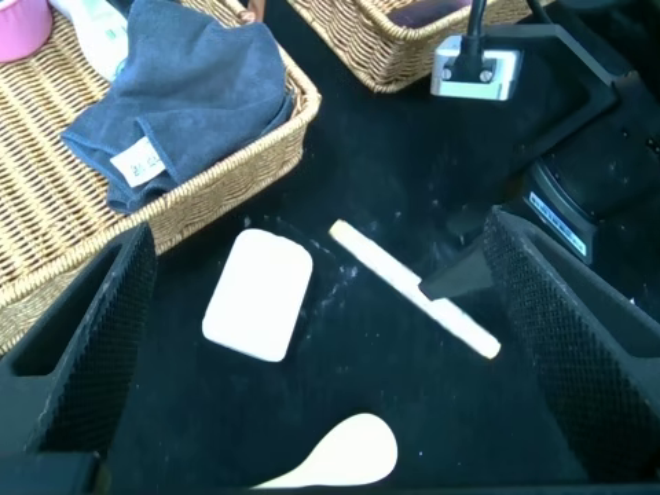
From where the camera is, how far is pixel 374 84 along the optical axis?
41.7 centimetres

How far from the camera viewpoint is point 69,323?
0.276 feet

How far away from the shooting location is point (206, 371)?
0.29 m

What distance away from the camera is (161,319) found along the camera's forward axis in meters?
0.30

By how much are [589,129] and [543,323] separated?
174 millimetres

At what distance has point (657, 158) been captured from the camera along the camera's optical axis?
22.1 centimetres

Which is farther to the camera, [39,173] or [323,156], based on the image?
[323,156]

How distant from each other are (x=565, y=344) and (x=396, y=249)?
0.895 feet

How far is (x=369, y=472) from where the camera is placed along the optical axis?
0.943ft

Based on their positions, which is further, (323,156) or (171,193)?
(323,156)

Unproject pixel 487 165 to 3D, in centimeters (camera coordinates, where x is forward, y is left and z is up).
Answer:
(42.0, -14.2, 7.5)

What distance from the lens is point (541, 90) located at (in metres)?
0.47

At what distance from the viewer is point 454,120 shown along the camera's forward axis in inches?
17.05

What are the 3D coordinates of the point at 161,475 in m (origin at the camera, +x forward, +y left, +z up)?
(0.265, 0.105, -0.141)

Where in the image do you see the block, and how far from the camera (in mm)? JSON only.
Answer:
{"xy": [261, 294], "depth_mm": 302}

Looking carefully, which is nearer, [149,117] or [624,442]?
[624,442]

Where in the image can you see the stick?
(415, 288)

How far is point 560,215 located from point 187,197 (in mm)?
213

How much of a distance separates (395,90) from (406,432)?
298mm
